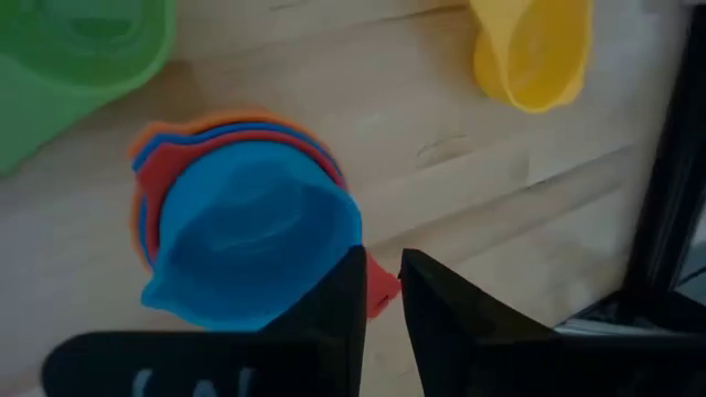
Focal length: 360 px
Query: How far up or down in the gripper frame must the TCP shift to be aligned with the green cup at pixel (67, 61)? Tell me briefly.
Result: Go 60 millimeters up.
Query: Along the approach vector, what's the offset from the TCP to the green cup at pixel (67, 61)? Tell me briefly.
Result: The green cup at pixel (67, 61) is 38 millimeters ahead.
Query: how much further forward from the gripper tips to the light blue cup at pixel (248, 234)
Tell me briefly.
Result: About 38 millimeters.
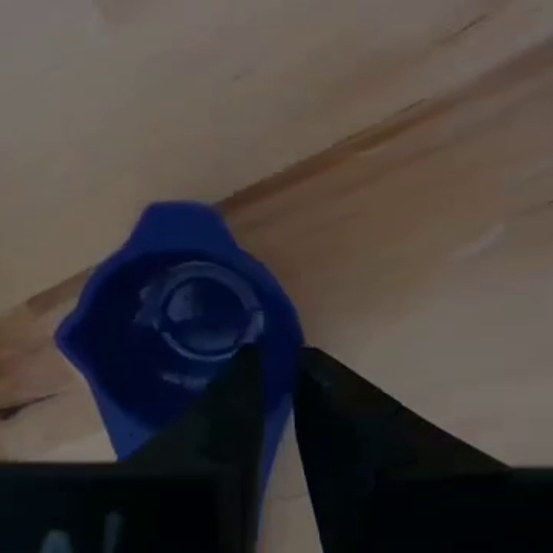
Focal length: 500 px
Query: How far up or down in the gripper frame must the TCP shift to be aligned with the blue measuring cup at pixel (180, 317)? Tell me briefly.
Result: Go 4 millimeters up.
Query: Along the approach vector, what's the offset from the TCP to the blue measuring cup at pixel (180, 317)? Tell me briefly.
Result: The blue measuring cup at pixel (180, 317) is 18 millimeters ahead.
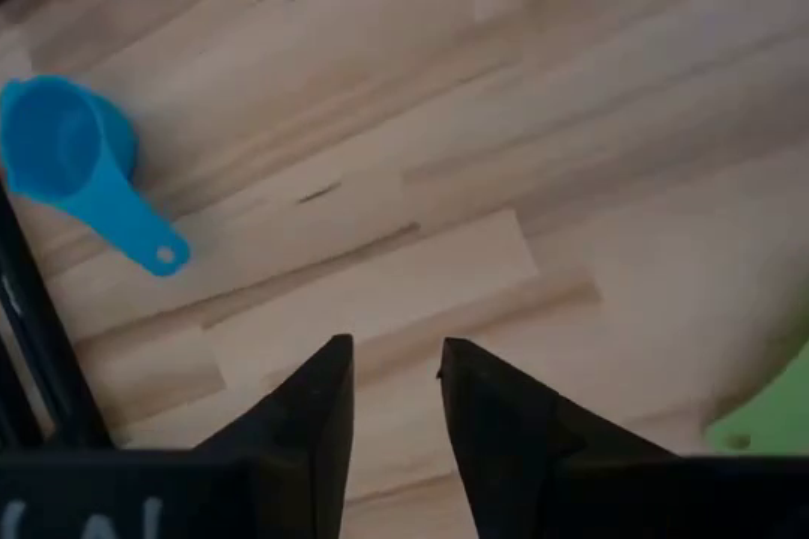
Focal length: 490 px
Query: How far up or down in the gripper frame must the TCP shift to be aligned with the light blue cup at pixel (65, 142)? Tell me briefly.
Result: Go 29 millimeters up.
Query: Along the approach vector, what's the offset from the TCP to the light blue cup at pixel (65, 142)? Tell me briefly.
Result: The light blue cup at pixel (65, 142) is 221 millimeters ahead.
